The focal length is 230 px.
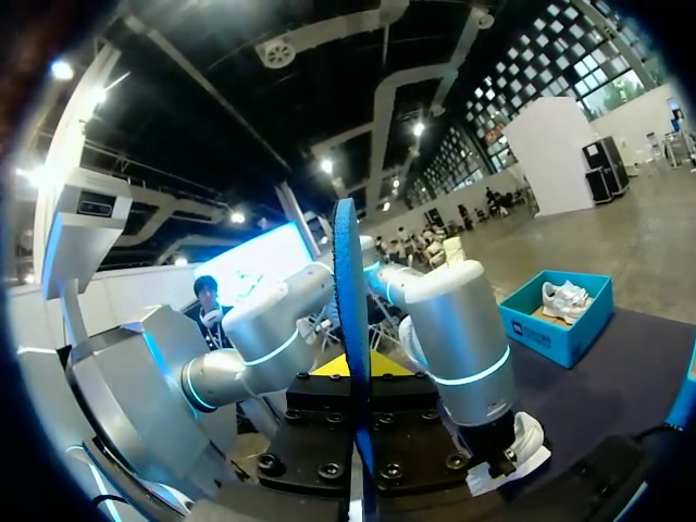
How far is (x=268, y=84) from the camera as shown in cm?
325.6

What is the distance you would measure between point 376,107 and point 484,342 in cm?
641.1

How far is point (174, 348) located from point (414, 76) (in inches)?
263.65

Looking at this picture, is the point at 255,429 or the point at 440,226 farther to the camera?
the point at 440,226

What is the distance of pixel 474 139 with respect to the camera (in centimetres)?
598.8

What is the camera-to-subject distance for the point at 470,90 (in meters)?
5.042

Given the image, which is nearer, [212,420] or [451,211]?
[212,420]

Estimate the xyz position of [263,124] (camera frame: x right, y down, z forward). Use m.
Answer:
(-2.265, -3.248, 4.108)

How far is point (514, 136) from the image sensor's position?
4456mm

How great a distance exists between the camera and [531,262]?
9.842ft

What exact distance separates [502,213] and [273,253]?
7300mm

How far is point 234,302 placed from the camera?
66.43 inches

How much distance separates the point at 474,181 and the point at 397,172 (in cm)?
261.4

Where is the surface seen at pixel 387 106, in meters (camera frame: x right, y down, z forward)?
(0.652, -4.326, 5.014)

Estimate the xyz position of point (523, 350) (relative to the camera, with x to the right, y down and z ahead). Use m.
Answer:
(0.556, 0.290, 0.614)

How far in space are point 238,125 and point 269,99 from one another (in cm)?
87.9

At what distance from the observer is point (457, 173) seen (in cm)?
667.9

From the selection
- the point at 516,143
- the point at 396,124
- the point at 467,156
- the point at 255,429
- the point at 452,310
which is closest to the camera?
the point at 452,310

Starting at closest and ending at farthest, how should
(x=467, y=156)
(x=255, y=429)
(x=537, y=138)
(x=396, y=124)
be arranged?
(x=255, y=429)
(x=537, y=138)
(x=396, y=124)
(x=467, y=156)

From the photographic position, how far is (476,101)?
5189mm

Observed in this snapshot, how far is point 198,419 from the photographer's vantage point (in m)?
0.329

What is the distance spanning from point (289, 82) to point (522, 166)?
6460 mm

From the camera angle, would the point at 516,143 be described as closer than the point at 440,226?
Yes
